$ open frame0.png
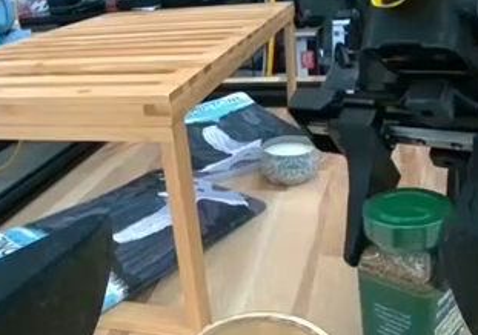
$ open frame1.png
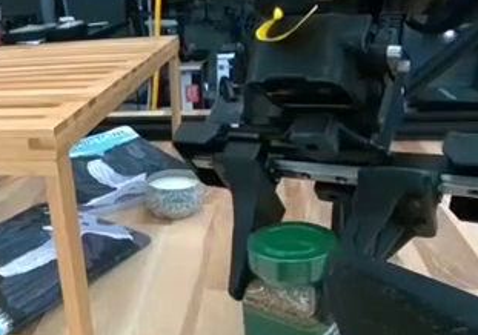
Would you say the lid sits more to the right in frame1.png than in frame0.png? no
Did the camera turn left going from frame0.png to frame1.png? no
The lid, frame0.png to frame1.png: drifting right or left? left
